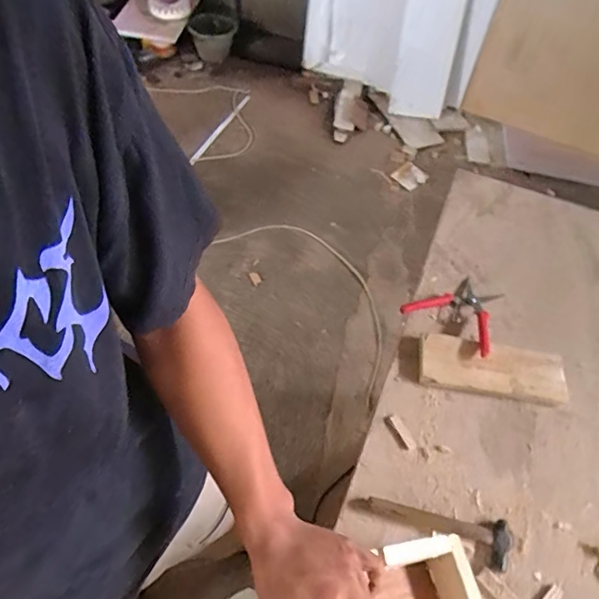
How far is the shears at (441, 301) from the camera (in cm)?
82.3
